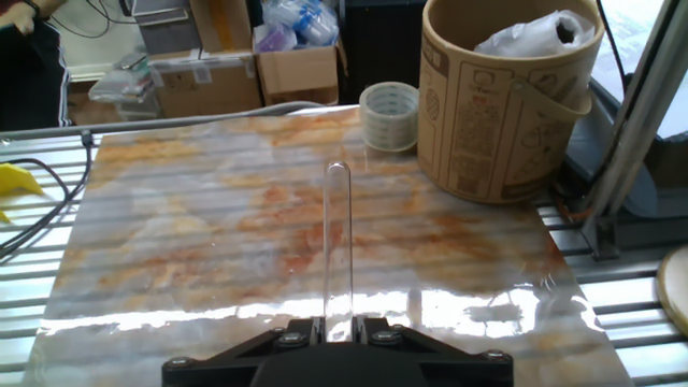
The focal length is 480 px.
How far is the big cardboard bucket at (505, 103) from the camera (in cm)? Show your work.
True size ≈ 19.7 cm
Edge pixels: (420, 101), (590, 101)
Size in the image = 590 - 420 = 170 px
Depth = focal length · true size / size in the image = 480 · 19.7 / 170 = 55.6 cm
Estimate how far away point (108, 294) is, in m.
0.570
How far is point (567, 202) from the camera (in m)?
0.634
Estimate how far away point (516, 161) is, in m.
0.588
